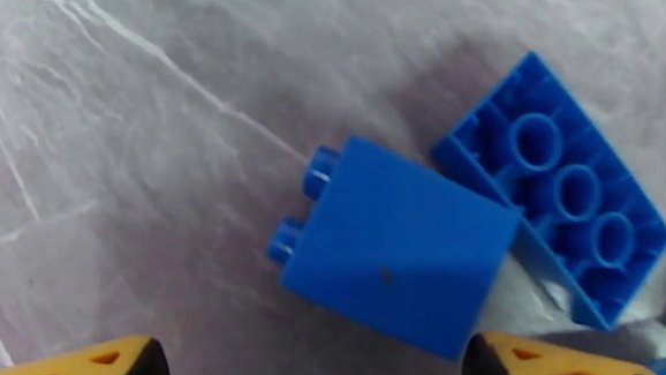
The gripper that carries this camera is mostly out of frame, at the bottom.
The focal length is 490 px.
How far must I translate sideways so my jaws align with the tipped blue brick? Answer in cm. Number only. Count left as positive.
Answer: -1.2
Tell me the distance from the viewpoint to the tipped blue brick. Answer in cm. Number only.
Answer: 8.7
